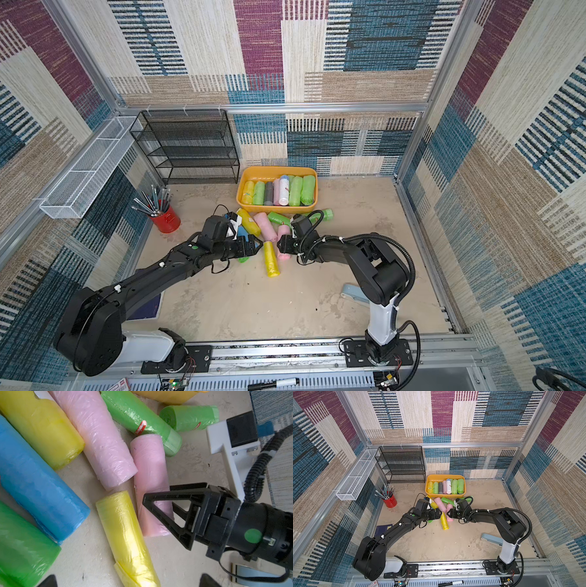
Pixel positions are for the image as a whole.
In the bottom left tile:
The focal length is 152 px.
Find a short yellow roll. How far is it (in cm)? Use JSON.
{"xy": [126, 536], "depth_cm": 17.8}
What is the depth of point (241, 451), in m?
0.166
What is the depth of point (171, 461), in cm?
28.5
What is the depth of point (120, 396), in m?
0.196
